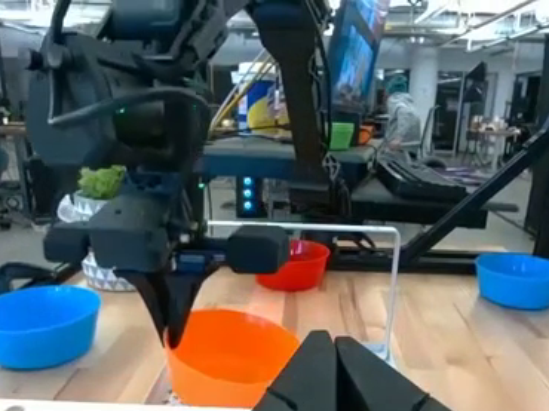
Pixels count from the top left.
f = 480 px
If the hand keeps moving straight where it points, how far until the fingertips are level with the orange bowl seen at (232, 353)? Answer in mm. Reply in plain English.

Around 280 millimetres forward.

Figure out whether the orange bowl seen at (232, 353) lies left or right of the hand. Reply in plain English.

Should be left.

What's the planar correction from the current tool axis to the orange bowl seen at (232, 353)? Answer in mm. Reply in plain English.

Move the gripper 67 millimetres left and 159 millimetres down.

